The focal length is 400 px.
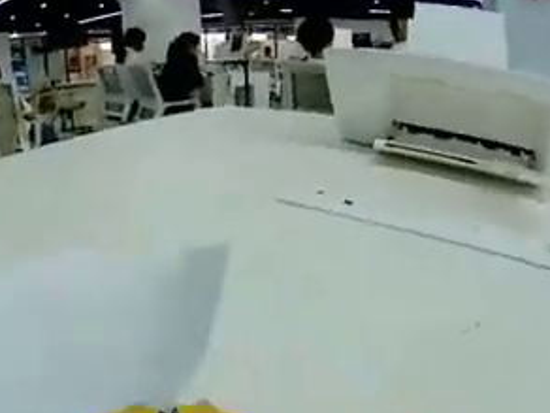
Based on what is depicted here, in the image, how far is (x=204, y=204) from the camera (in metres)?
0.339

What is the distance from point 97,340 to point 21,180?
334 mm

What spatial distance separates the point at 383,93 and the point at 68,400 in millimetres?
564

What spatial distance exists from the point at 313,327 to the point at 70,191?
298mm

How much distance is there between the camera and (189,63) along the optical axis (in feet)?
9.618

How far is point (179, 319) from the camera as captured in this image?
0.186 m

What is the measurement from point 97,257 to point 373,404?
192 millimetres

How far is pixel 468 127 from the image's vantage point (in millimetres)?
559

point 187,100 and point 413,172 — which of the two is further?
point 187,100

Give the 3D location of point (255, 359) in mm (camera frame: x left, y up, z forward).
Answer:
(6, -66, 164)

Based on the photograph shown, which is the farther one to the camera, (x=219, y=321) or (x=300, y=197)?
(x=300, y=197)

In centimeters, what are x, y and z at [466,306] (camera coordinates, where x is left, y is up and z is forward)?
(-11.7, -5.5, 21.1)

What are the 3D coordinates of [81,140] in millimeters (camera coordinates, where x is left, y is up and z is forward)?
(327, 119, 620)

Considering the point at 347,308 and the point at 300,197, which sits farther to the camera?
the point at 300,197

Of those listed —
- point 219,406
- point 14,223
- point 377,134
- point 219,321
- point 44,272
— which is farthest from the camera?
point 377,134

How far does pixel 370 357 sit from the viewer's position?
170 millimetres

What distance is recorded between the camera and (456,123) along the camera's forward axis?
56.2 cm

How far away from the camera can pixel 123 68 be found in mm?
3023

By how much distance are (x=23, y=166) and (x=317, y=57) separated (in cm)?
201.9

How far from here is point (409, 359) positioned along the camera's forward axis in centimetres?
16.9

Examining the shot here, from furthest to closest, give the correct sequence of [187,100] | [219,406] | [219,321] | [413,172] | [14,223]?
1. [187,100]
2. [413,172]
3. [14,223]
4. [219,321]
5. [219,406]

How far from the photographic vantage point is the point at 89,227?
28.4cm

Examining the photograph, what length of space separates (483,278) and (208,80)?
331.2cm
